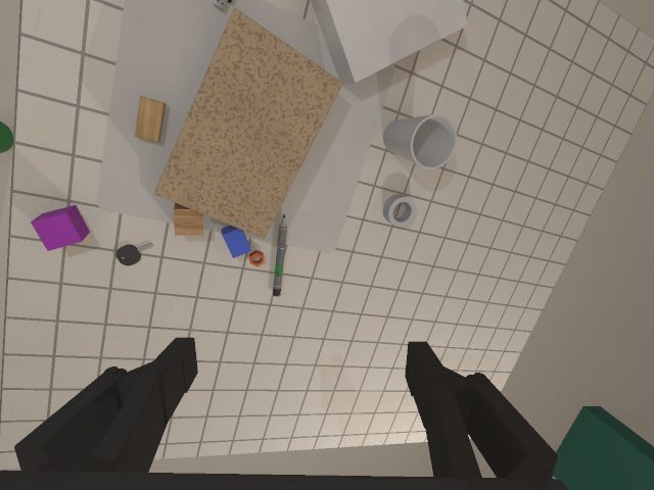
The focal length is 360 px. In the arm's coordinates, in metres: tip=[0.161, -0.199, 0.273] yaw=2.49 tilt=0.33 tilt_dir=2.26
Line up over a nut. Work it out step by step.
Nut: at (258, 261)
Spot straight below the gripper: (238, 202)
Gap right in the picture: about 0.025 m
Gap up in the picture: about -0.104 m
Picture right, in the arm's axes = (cos(yaw), sin(yaw)) = (cos(2.49), sin(2.49)) = (-0.795, 0.606)
Picture up, in the arm's axes = (-sin(yaw), cos(yaw)) = (-0.606, -0.795)
Move = gap right * picture right + gap up * picture up = 0.025 * (-0.795, 0.606) + (-0.104) * (-0.606, -0.795) = (0.043, 0.098) m
Target = tip + move = (0.161, -0.199) + (0.043, 0.098) = (0.204, -0.101) m
Length of the move = sqrt(0.043^2 + 0.098^2) = 0.107 m
Lined up before moving (within 0.02 m)? 0.107 >= 0.02, so no
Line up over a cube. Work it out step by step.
Cube: at (60, 228)
Spot straight below the gripper: (238, 202)
Gap right in the picture: about -0.191 m
Gap up in the picture: about -0.023 m
Picture right, in the arm's axes = (cos(yaw), sin(yaw)) = (cos(2.49), sin(2.49)) = (-0.795, 0.606)
Picture up, in the arm's axes = (-sin(yaw), cos(yaw)) = (-0.606, -0.795)
Move = gap right * picture right + gap up * picture up = -0.191 * (-0.795, 0.606) + (-0.023) * (-0.606, -0.795) = (0.166, -0.097) m
Target = tip + move = (0.161, -0.199) + (0.166, -0.097) = (0.327, -0.296) m
Length of the move = sqrt(0.166^2 + (-0.097)^2) = 0.192 m
Lined up before moving (within 0.02 m)? 0.192 >= 0.02, so no
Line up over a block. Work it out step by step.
Block: at (235, 241)
Spot straight below the gripper: (238, 202)
Gap right in the picture: about -0.005 m
Gap up in the picture: about -0.061 m
Picture right, in the arm's axes = (cos(yaw), sin(yaw)) = (cos(2.49), sin(2.49)) = (-0.795, 0.606)
Picture up, in the arm's axes = (-sin(yaw), cos(yaw)) = (-0.606, -0.795)
Move = gap right * picture right + gap up * picture up = -0.005 * (-0.795, 0.606) + (-0.061) * (-0.606, -0.795) = (0.041, 0.045) m
Target = tip + move = (0.161, -0.199) + (0.041, 0.045) = (0.202, -0.154) m
Length of the move = sqrt(0.041^2 + 0.045^2) = 0.061 m
Lined up before moving (within 0.02 m)? 0.061 >= 0.02, so no
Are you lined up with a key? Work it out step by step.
Key: at (131, 253)
Spot straight below the gripper: (238, 202)
Gap right in the picture: about -0.135 m
Gap up in the picture: about -0.072 m
Picture right, in the arm's axes = (cos(yaw), sin(yaw)) = (cos(2.49), sin(2.49)) = (-0.795, 0.606)
Picture up, in the arm's axes = (-sin(yaw), cos(yaw)) = (-0.606, -0.795)
Move = gap right * picture right + gap up * picture up = -0.135 * (-0.795, 0.606) + (-0.072) * (-0.606, -0.795) = (0.151, -0.025) m
Target = tip + move = (0.161, -0.199) + (0.151, -0.025) = (0.312, -0.224) m
Length of the move = sqrt(0.151^2 + (-0.025)^2) = 0.153 m
Lined up (within 0.02 m)? 0.153 >= 0.02, so no
